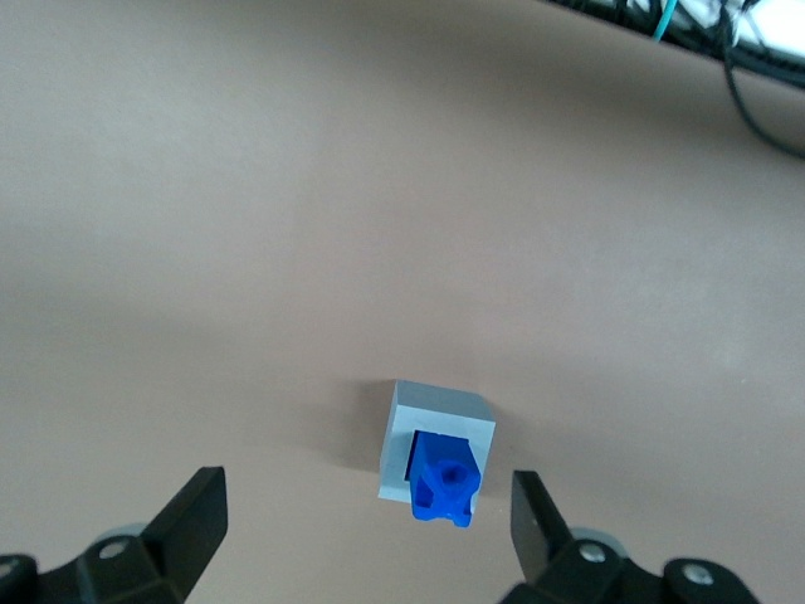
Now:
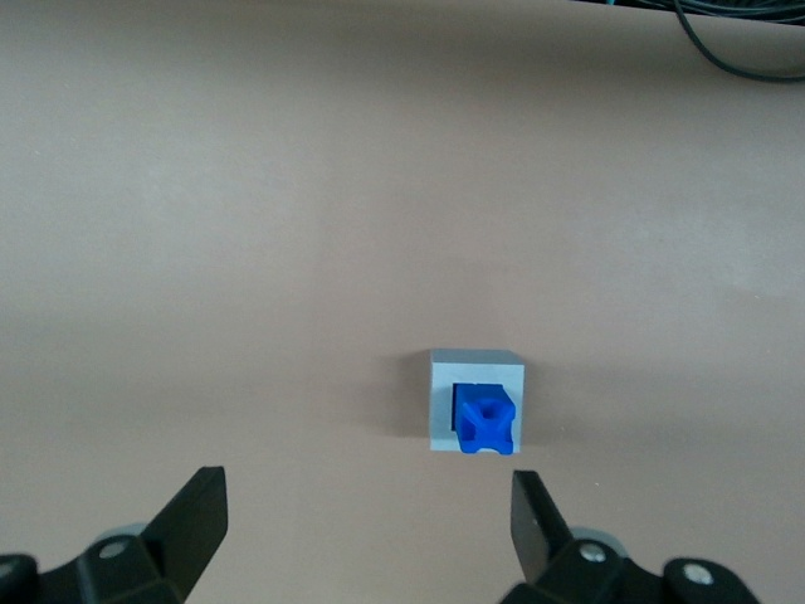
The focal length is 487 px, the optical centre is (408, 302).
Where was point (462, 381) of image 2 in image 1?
[425, 430]
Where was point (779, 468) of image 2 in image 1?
[729, 555]
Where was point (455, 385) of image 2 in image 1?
[417, 432]
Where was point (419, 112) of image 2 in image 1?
[429, 118]
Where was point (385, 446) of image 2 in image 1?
[328, 475]
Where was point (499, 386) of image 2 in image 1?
[465, 442]
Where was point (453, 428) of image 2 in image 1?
[407, 478]
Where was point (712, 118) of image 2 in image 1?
[737, 186]
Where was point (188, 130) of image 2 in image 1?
[159, 85]
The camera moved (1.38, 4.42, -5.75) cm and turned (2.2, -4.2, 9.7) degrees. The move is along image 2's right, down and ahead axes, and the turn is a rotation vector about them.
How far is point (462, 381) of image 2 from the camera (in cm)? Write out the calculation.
Match in image 1: (425, 430)
Lens distortion: small
Without the rotation = (425, 430) rotated by (-2.2, 4.2, -9.7) degrees = (484, 443)
Disparity in y = 443 - 381 = 62 px
Pixels from centre = 443 - 302 = 141 px
Depth = (focal length * move down - pixels from centre * move ahead) / disparity = (487 * 4.42 - 141 * (-5.75)) / 62 = (2152.54 - (-810.75)) / 62 = 2963.29 / 62 = 47.8 cm
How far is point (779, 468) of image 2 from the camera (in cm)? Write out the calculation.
Match in image 1: (729, 555)
Lens distortion: small
Without the rotation = (729, 555) rotated by (-2.2, 4.2, -9.7) degrees = (834, 529)
Disparity in y = 529 - 468 = 61 px
Pixels from centre = 529 - 302 = 227 px
Depth = (focal length * move down - pixels from centre * move ahead) / disparity = (487 * 4.42 - 227 * (-5.75)) / 61 = (2152.54 - (-1305.25)) / 61 = 3457.79 / 61 = 56.7 cm
